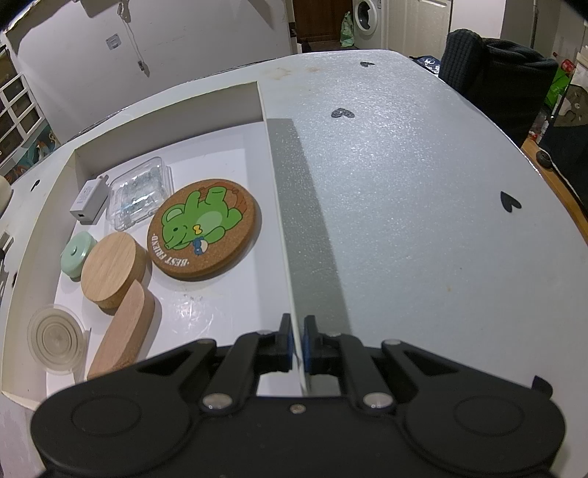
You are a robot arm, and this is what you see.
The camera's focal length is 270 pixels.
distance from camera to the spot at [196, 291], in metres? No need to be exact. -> ~0.19 metres
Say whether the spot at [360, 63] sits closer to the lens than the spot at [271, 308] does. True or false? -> false
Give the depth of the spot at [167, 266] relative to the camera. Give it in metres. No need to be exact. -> ~0.19 metres
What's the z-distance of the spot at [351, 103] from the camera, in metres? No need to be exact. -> ~0.30 metres
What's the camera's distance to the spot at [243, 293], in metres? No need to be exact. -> ~0.18 metres
